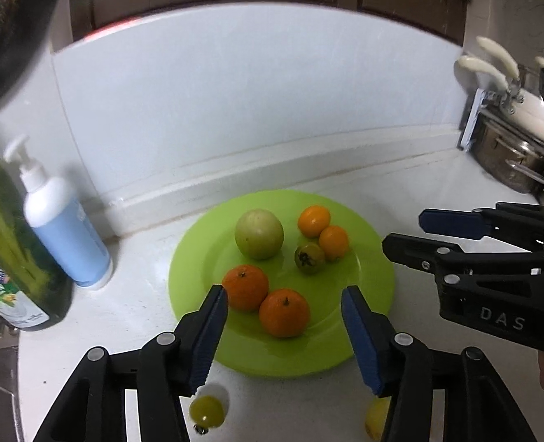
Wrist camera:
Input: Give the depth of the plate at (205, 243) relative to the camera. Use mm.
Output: ~269 mm.
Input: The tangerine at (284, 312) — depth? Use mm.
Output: ~184 mm.
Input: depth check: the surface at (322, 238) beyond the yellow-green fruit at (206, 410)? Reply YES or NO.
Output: YES.
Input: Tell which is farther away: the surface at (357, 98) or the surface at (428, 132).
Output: The surface at (428, 132).
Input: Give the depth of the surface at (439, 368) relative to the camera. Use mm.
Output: ~58 mm.
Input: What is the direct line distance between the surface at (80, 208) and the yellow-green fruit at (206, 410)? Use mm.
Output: ~216 mm.
